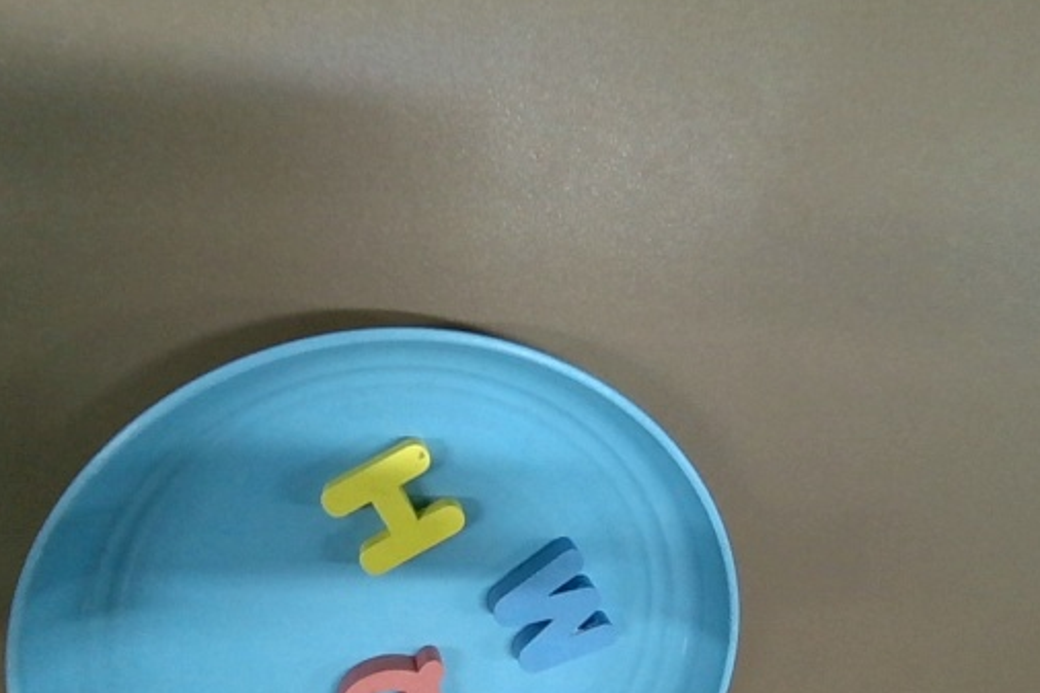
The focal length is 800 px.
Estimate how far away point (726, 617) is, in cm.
23.8
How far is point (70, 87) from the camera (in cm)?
18.1
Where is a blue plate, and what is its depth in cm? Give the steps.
Pixel: (192, 597)
Edges: (11, 630), (736, 630)
Span in pixels = 736 - 11 = 725 px
Real span ~ 19.3 cm
Distance from the camera = focal length * real span / span in pixels = 800 * 19.3 / 725 = 21.3 cm
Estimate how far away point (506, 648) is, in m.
0.250
